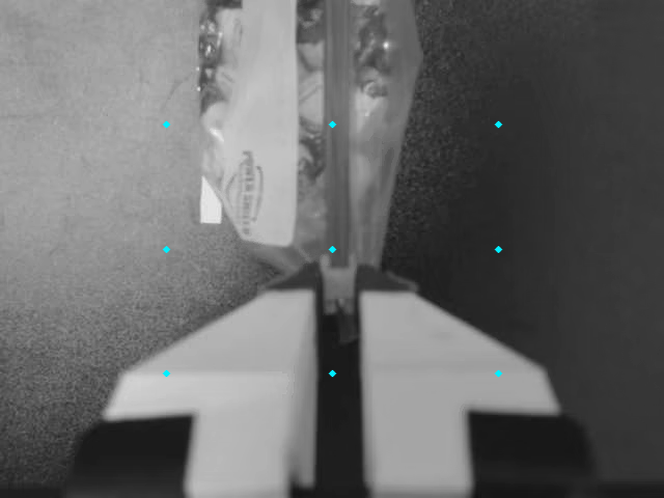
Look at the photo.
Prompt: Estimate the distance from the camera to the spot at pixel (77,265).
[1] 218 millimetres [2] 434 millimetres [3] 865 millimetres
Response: 1

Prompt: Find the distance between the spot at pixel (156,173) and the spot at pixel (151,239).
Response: 22 millimetres.

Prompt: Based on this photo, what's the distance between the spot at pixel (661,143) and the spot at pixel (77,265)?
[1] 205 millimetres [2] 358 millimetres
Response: 1

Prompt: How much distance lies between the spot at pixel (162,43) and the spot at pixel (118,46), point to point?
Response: 14 millimetres.

